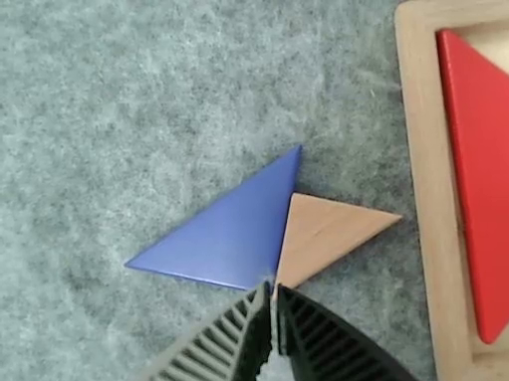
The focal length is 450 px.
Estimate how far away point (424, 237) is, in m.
0.129
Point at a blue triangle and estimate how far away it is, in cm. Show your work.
Position in the image: (224, 239)
Edges: (211, 204), (263, 281)
Size in pixels = √((263 − 211)² + (281 − 204)²) = 93 px
Real size ≈ 2.6 cm
Distance = focal length × real size / size in pixels = 450 × 2.6 / 93 = 12.6 cm
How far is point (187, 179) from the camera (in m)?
0.134
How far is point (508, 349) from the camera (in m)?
0.134
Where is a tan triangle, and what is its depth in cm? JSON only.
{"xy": [324, 230], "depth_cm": 12.6}
